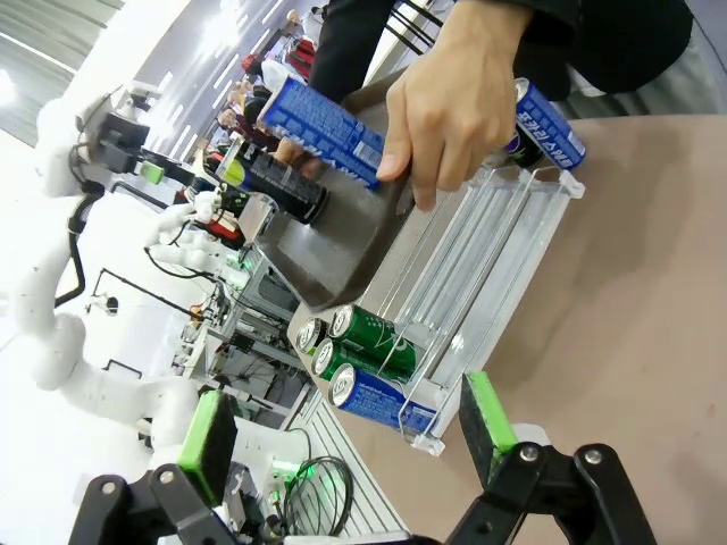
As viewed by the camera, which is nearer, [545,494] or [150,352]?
[545,494]

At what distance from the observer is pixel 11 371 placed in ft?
8.07

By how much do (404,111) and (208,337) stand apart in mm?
2693

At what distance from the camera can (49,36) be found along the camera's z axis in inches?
106.00

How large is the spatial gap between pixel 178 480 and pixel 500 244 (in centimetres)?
51.8

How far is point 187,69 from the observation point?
3874mm

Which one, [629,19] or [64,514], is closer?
[629,19]

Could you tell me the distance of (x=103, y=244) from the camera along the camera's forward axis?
3193 millimetres

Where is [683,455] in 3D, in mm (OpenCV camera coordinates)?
(254, 138, 237)

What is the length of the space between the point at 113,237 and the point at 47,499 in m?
2.34

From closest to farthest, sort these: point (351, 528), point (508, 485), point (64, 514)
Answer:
1. point (508, 485)
2. point (351, 528)
3. point (64, 514)

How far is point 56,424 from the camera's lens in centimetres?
248.5

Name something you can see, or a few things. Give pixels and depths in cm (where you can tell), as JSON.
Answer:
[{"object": "rack", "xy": [489, 261], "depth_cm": 54.4}, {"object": "tray", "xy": [331, 243]}]

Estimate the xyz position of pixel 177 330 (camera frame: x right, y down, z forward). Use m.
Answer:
(-1.417, 0.370, 2.916)

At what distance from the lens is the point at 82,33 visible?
2851 millimetres

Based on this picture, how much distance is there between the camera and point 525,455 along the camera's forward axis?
0.10 m

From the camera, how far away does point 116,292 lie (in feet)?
8.89

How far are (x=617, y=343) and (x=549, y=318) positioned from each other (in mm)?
95
